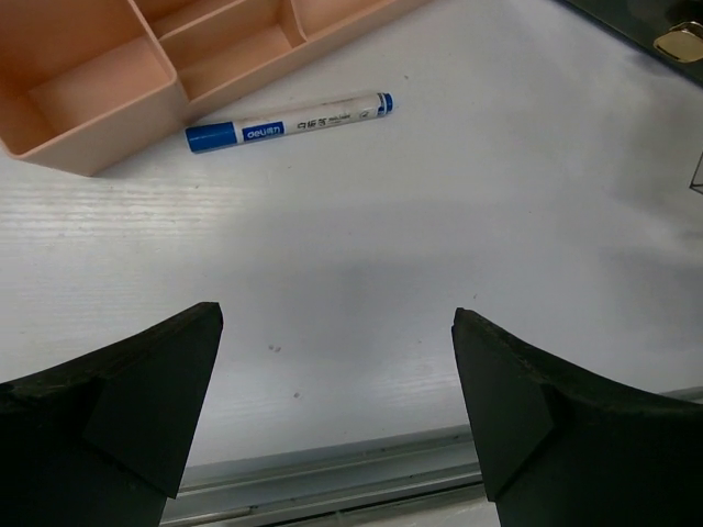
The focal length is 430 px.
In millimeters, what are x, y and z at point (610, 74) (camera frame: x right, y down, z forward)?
(220, -165, 363)

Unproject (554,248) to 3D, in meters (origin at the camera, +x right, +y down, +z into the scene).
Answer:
(0.173, -0.016, 0.367)

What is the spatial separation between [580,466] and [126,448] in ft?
0.283

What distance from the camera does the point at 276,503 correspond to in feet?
1.114

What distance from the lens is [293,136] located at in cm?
30.6

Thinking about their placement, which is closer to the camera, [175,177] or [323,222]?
[175,177]

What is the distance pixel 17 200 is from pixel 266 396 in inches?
8.21

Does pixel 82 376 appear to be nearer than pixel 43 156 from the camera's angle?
Yes

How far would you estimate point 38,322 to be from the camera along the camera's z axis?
278mm

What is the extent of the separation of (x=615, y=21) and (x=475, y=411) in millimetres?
373

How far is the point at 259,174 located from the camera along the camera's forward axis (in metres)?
0.302

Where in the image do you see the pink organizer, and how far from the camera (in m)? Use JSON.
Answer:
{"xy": [104, 137], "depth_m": 0.221}

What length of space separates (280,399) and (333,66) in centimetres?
24.6

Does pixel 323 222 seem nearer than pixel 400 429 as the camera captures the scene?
Yes

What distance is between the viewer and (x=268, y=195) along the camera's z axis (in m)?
0.305

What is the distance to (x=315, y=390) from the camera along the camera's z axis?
0.328 metres

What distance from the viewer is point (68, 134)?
0.195 m

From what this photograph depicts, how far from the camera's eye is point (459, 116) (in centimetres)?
33.4
